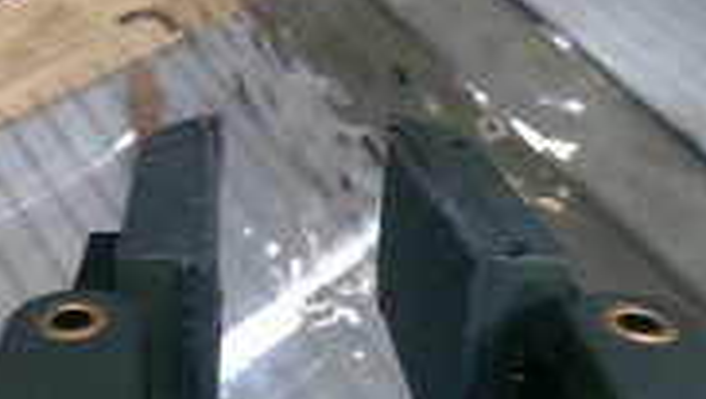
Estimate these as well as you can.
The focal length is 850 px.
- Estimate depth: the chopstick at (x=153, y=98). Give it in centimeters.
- Roughly 23.5 centimeters.
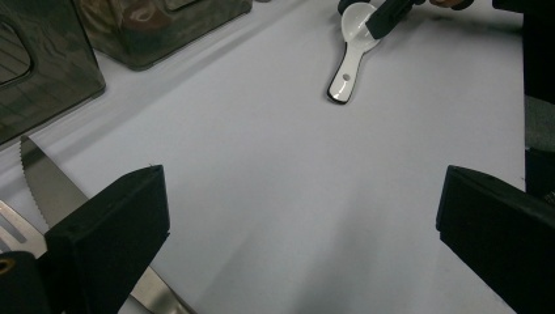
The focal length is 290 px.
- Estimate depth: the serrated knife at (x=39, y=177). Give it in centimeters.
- Roughly 14.1 centimeters.
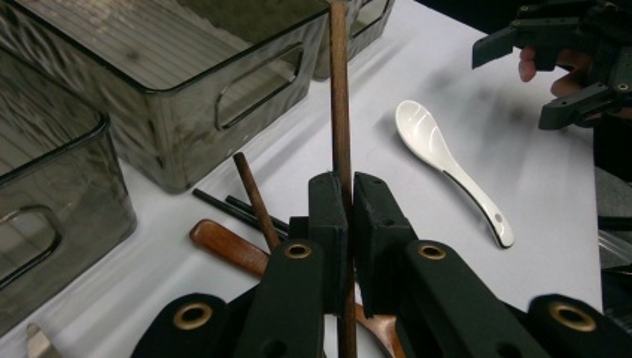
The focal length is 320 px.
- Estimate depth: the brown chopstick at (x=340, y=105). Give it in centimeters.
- Roughly 10.9 centimeters.
